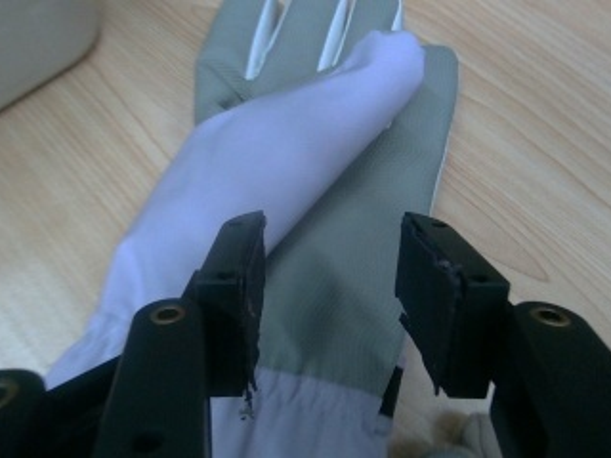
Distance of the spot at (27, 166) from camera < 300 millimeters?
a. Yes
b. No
a
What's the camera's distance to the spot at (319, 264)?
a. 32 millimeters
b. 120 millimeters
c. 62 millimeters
b
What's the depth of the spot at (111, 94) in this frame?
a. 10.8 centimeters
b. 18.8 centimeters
b
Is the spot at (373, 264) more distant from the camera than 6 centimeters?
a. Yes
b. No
a
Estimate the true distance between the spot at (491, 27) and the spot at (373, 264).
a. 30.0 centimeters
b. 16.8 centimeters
b
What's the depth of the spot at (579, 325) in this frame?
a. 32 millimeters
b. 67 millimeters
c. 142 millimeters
b
